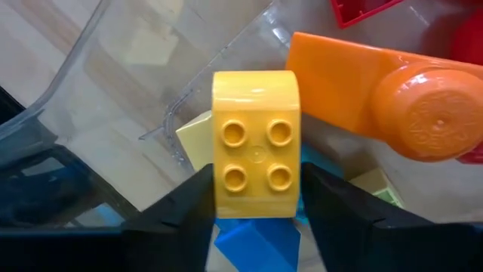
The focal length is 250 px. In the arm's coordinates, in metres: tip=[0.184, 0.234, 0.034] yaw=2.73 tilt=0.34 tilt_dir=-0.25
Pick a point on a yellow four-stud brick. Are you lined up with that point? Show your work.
Yellow four-stud brick: at (255, 154)
Going straight down, the gripper lands at: (264, 176)
Offset right in the image ≈ 0.000 m
Offset up in the image ≈ 0.018 m
Image right, in the arm's axes = (cos(yaw), sin(yaw)) = (cos(2.73), sin(2.73)) = (-0.916, 0.400)
Image up, in the arm's axes = (-sin(yaw), cos(yaw)) = (-0.400, -0.916)
Move = offset right * image right + offset up * image up = 0.000 * (-0.916, 0.400) + 0.018 * (-0.400, -0.916) = (-0.007, -0.016) m
Goal = tip + move = (0.184, 0.234) + (-0.007, -0.016) = (0.177, 0.218) m
Distance to move = sqrt((-0.007)^2 + (-0.016)^2) = 0.017 m
Lined up (within 0.02 m)? 0.017 < 0.02, so yes
